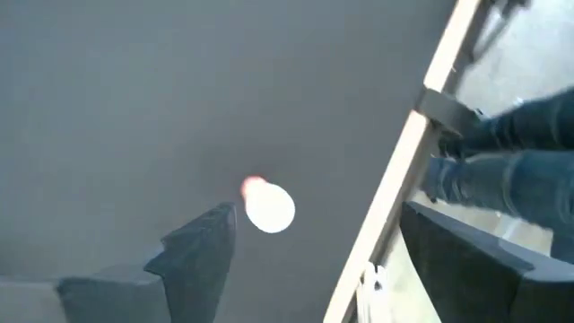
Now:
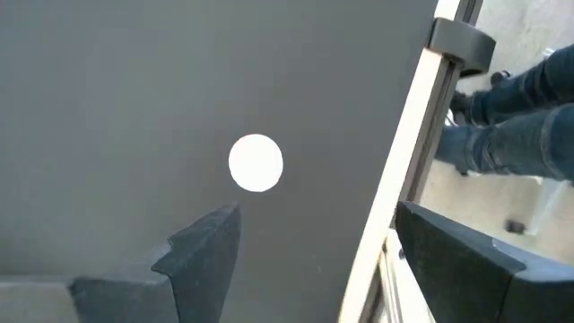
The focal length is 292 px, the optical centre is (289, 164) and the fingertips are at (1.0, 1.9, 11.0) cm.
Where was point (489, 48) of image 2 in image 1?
[464, 115]
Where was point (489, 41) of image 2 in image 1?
[465, 110]
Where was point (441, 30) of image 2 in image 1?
[429, 100]
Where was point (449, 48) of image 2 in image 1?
[435, 115]
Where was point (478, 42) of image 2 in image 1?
[457, 112]
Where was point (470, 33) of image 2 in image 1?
[452, 105]
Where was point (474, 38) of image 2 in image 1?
[455, 109]
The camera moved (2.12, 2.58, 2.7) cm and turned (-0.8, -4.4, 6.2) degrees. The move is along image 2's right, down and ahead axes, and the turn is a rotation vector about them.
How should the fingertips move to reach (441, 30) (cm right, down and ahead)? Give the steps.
Match in image 1: (429, 100)
Lens distortion: small
Without the rotation = (429, 100) rotated by (0.8, 4.4, -6.2) degrees = (450, 76)
Disparity in y = 76 − 30 = 46 px
Pixels from centre = 76 − 164 = -88 px
Depth = (focal length × move down − pixels from centre × move ahead) / disparity = (292 × 2.58 − (-88) × 2.7) / 46 = (753.36 − (-237.6)) / 46 = 990.96 / 46 = 21.5 cm
Right of the camera ≈ 11.4 cm
Down from the camera ≈ -10.0 cm
Offset = (right, down, depth) − fingertips = (11.4, -10.0, 21.5) − (1.0, 1.9, 11.0) = (10.4, -11.9, 10.5) cm
Would the fingertips close on that exact spot? no
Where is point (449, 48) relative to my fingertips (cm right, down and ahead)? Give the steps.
Match in image 1: (435, 115)
Lens distortion: small
Without the rotation = (435, 115) rotated by (0.8, 4.4, -6.2) degrees = (458, 91)
Disparity in y = 91 − 48 = 43 px
Pixels from centre = 91 − 164 = -73 px
Depth = (focal length × move down − pixels from centre × move ahead) / disparity = (292 × 2.58 − (-73) × 2.7) / 43 = (753.36 − (-197.1)) / 43 = 950.46 / 43 = 22.1 cm
Right of the camera ≈ 12.3 cm
Down from the camera ≈ -8.9 cm
Offset = (right, down, depth) − fingertips = (12.3, -8.9, 22.1) − (1.0, 1.9, 11.0) = (11.3, -10.8, 11.1) cm
Would the fingertips close on that exact spot? no
